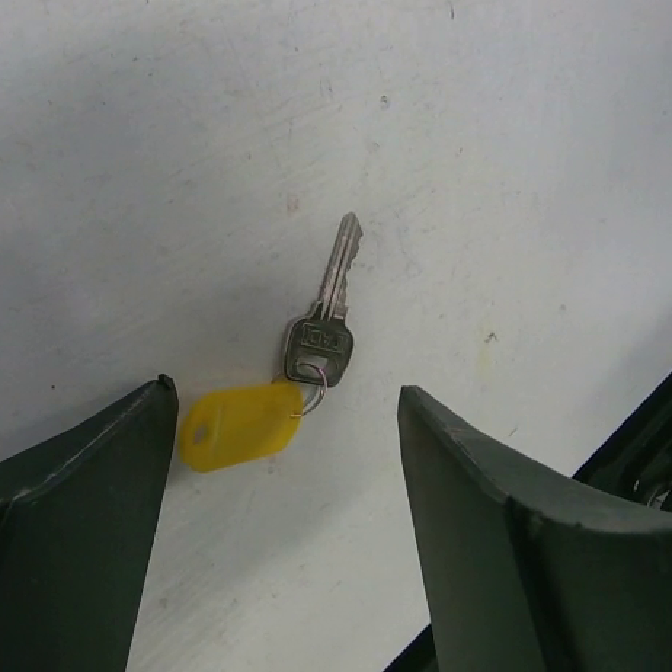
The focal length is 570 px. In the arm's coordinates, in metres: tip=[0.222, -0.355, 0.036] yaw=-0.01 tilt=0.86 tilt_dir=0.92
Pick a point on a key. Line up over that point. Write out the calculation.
Key: pixel (320, 338)
Spot straight below the gripper: (258, 381)
Gap right in the picture ≈ 0.024 m
Gap up in the picture ≈ 0.008 m
Picture right, in the arm's axes = (cos(yaw), sin(yaw)) = (cos(-0.01), sin(-0.01)) = (1.000, -0.010)
Picture up, in the arm's axes = (-sin(yaw), cos(yaw)) = (0.010, 1.000)
Move = gap right × picture right + gap up × picture up = 0.024 × (1.000, -0.010) + 0.008 × (0.010, 1.000) = (0.024, 0.008) m
New position = tip + move = (0.222, -0.355) + (0.024, 0.008) = (0.246, -0.347) m
Distance to move = √(0.024² + 0.008²) = 0.025 m
Lined up before the move (within 0.02 m)? 0.025 ≥ 0.02, so no
